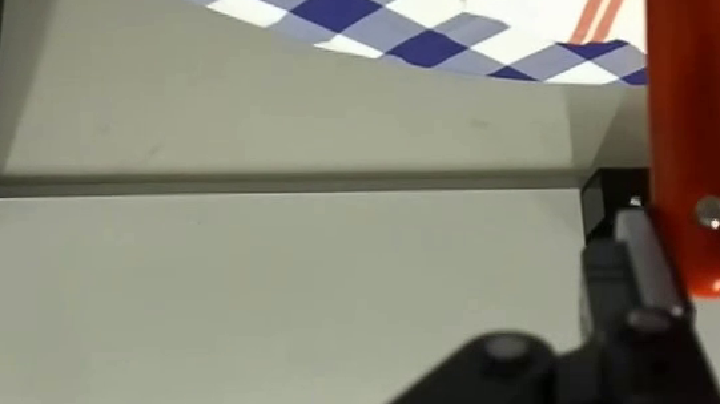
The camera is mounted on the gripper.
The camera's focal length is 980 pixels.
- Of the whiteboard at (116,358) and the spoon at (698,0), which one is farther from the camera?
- the whiteboard
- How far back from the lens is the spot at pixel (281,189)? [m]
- 1.34 m
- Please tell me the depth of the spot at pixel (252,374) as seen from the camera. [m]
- 1.26 m
